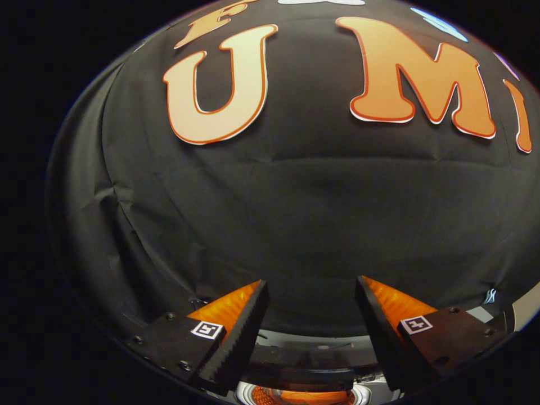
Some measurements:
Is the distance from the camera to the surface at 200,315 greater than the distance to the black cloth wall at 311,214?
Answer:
No
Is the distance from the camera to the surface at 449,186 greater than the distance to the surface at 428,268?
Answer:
No
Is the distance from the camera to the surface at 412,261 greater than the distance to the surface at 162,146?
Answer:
No
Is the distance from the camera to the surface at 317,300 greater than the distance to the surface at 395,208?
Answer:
Yes
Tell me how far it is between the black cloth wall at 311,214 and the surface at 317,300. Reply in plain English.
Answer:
Just about 30.4 centimeters.
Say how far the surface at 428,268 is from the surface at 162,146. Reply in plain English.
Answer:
Roughly 74.9 centimeters in a straight line.
